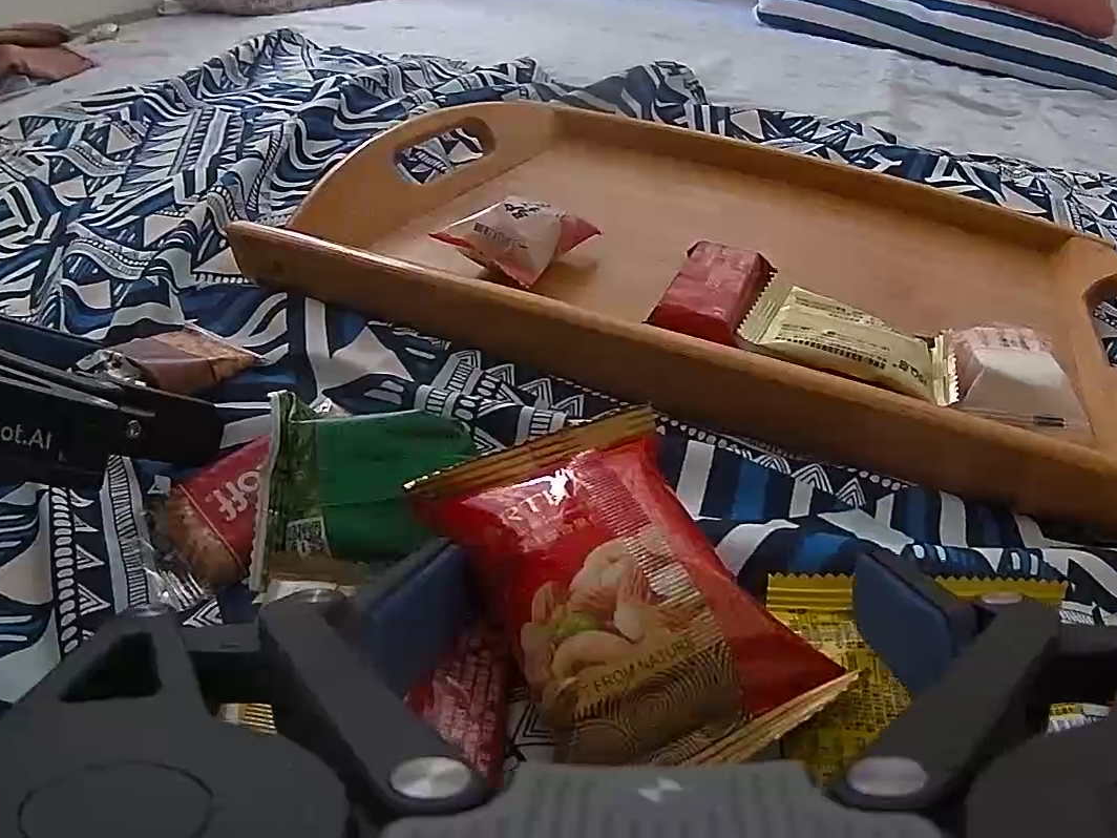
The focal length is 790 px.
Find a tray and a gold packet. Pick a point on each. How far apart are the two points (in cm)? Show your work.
Tray: pixel (920, 256), depth ≈ 37.3 cm
Gold packet: pixel (791, 323), depth ≈ 27.0 cm
Difference across the image ≈ 9.2 cm
Depth difference = 37.3 - 27.0 = 10.3 cm
Straight-line distance = √(difference across the image² + depth difference²) = √(9.2² + 10.3²) = 13.8 cm
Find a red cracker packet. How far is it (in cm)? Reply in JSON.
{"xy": [646, 655], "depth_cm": 12.9}
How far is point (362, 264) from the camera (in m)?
0.261
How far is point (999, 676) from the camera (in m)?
0.071
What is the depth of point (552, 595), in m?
0.138
